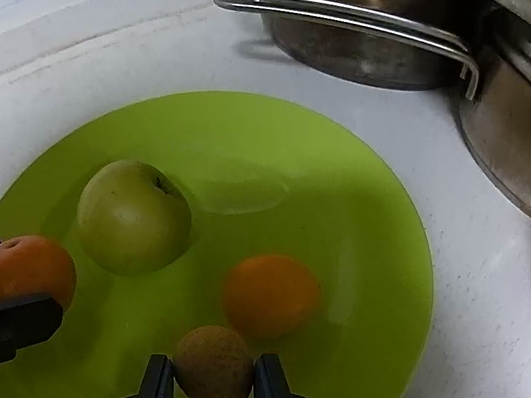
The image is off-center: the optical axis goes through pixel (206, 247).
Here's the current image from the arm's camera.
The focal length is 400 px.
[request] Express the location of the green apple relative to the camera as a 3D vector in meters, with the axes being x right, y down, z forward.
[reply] [-0.031, -0.014, 0.151]
